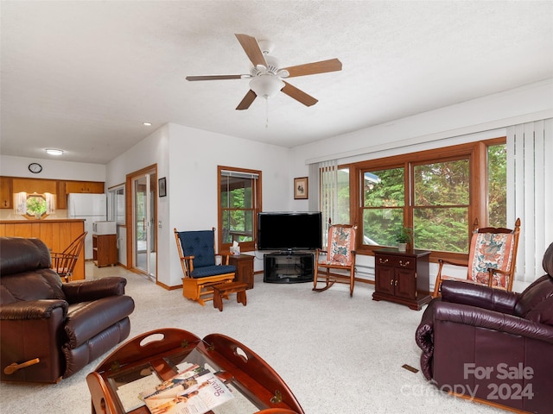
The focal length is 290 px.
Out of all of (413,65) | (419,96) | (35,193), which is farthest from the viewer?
(35,193)

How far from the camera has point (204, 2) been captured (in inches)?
77.2

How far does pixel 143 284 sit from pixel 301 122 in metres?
3.87

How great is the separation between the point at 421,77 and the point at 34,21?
3.47 meters

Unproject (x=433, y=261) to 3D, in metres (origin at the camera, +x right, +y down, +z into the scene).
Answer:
(2.28, 0.80, 4.18)

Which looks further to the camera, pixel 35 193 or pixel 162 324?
pixel 35 193

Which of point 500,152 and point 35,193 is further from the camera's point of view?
point 35,193

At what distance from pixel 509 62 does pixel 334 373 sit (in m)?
3.29

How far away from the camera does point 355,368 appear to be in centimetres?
228

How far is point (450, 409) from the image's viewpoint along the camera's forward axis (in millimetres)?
1814

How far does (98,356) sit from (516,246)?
415 centimetres

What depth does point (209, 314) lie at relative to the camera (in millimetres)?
3506

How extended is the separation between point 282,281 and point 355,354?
2686 mm

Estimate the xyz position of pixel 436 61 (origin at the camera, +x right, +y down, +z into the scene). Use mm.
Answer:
(1540, -1399, 2764)

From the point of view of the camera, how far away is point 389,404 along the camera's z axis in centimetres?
186

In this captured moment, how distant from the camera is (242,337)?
2.82m

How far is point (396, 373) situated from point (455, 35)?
2.75 metres

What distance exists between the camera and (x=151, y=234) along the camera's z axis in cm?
550

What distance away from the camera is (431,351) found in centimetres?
202

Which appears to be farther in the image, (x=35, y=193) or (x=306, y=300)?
(x=35, y=193)

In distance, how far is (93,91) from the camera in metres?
3.37

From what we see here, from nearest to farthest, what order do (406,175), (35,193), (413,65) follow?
1. (413,65)
2. (406,175)
3. (35,193)

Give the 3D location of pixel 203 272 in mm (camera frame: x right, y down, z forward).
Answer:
(-1001, 894, 3941)
